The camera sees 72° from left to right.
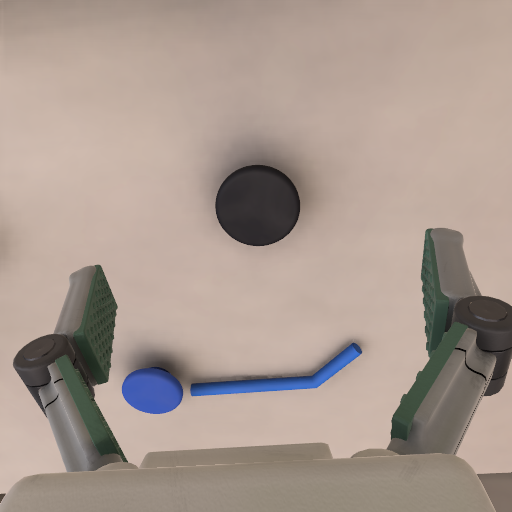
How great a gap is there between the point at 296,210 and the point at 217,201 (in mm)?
51

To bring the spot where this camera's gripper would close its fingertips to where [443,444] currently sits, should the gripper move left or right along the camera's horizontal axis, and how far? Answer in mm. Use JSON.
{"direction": "right", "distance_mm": 38}

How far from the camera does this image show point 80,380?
9.8 centimetres

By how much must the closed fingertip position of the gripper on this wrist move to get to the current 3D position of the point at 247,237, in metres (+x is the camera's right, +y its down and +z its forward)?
(-0.008, -0.019, 0.082)

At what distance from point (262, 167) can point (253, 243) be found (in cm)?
5.2

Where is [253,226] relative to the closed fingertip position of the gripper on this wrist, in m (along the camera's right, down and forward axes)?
(-0.003, -0.026, 0.078)

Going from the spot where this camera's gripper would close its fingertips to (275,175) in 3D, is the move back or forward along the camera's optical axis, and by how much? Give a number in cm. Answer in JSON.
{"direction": "forward", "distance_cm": 6.1}

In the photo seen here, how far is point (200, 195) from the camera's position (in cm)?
25.5

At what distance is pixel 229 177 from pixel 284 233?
0.052 meters

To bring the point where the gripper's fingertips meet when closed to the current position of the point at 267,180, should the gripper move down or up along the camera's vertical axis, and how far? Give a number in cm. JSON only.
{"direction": "up", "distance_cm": 5.3}

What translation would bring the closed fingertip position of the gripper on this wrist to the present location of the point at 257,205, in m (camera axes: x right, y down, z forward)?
(-0.001, -0.039, 0.071)

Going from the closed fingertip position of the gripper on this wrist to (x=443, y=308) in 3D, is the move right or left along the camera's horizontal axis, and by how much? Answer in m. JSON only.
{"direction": "right", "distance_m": 0.054}

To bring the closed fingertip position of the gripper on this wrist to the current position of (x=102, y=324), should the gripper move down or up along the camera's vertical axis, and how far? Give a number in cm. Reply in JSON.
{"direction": "down", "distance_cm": 2.0}

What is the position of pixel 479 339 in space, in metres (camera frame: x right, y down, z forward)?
(0.060, 0.022, 0.095)

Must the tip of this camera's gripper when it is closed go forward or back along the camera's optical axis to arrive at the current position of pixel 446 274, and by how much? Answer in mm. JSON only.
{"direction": "back", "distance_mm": 43}

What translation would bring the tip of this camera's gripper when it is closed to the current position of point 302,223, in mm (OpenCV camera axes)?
(33, -30, 105)

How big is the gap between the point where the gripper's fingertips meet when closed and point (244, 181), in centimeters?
8.2

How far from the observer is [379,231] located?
10.44 inches

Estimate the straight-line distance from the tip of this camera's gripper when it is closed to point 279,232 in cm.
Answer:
8.4

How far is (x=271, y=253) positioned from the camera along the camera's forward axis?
27.7cm
